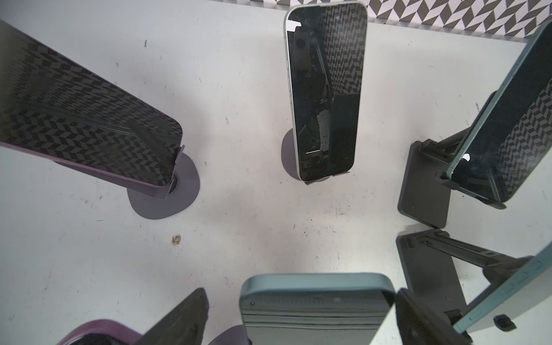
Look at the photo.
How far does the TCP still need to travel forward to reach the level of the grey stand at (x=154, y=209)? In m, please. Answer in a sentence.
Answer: Along where the gripper points, the separation between its tips and the grey stand at (x=154, y=209) is 0.141 meters.
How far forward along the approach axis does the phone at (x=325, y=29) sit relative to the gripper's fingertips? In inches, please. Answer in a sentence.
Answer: The approach depth from the fingertips to the phone at (x=325, y=29) is about 5.5 inches.
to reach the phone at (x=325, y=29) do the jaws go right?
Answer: Yes
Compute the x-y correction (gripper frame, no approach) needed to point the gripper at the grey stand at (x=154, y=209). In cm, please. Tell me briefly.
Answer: You'd move 17.4 centimeters left and 4.7 centimeters down.
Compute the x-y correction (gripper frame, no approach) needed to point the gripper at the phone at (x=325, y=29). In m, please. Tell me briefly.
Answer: Move the gripper 0.027 meters right and 0.125 meters up.
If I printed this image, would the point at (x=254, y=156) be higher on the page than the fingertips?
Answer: Yes.
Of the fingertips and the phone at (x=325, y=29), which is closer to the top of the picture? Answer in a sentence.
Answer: The phone at (x=325, y=29) is nearer the top of the picture than the fingertips.
